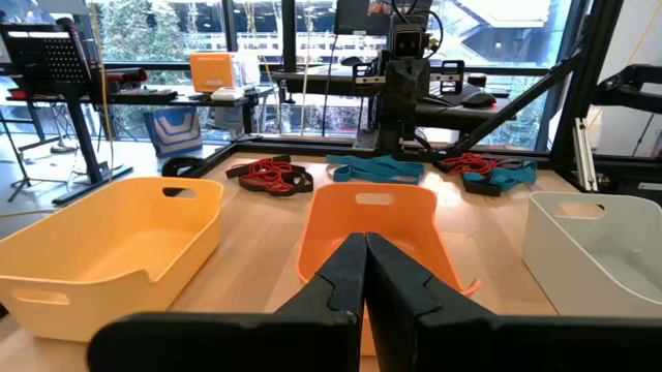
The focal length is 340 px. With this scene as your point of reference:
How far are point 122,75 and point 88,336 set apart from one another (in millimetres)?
2555

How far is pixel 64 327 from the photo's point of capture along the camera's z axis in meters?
0.270

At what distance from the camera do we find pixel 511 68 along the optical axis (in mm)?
3159

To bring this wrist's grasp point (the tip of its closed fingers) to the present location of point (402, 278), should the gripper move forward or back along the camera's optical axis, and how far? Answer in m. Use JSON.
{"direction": "back", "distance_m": 0.037}

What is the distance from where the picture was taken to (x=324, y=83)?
1.076 metres

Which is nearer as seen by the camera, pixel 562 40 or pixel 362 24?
pixel 362 24

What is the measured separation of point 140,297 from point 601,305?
371 millimetres

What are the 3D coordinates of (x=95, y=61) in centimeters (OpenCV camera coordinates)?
(-146.3, -78.5, 203.1)

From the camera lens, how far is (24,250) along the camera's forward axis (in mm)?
303

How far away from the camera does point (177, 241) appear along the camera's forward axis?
1.405 ft

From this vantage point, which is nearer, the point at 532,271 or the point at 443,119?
the point at 532,271

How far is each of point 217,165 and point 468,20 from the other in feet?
10.286

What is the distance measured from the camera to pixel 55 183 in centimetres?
273.1

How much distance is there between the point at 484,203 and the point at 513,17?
3.153m

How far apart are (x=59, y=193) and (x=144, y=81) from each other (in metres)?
1.121

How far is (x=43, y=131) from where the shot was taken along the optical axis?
338.3 cm

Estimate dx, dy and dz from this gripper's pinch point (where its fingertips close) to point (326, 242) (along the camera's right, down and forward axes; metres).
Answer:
(-0.020, 0.047, 0.306)

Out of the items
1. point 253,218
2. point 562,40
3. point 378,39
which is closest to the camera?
point 253,218

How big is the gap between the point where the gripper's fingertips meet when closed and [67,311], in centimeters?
27.3

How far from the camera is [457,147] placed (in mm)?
717

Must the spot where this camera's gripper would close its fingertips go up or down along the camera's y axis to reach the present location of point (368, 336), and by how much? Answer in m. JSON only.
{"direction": "down", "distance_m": 0.094}

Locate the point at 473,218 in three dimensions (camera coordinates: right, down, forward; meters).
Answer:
(0.210, 0.044, 0.504)

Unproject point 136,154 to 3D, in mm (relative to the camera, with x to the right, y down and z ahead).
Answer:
(-2035, -358, 3415)

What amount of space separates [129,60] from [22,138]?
1.333m

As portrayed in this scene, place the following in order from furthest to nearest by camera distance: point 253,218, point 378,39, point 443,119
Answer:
point 378,39, point 443,119, point 253,218

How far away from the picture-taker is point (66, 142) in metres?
3.380

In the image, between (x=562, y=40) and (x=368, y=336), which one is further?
(x=562, y=40)
